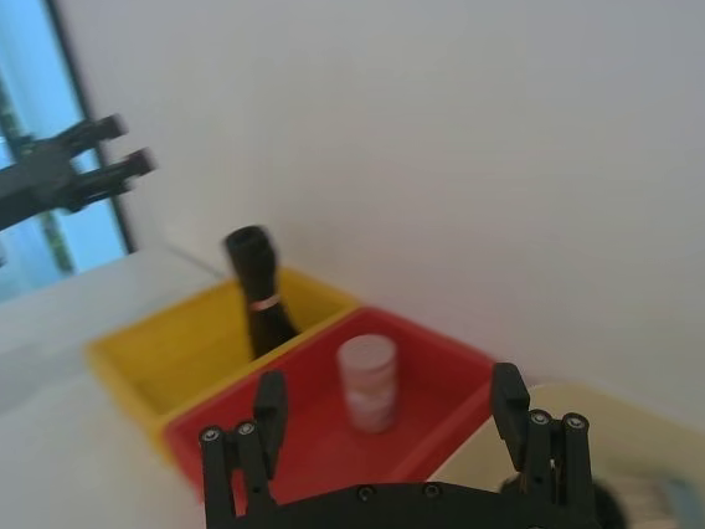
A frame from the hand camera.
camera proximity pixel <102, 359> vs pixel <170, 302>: pixel <102, 359>
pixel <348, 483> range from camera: 404 mm
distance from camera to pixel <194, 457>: 358 mm
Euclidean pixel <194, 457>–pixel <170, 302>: 393 mm
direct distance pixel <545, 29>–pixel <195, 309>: 458 mm
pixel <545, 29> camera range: 302 mm
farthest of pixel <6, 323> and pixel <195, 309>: pixel <6, 323>
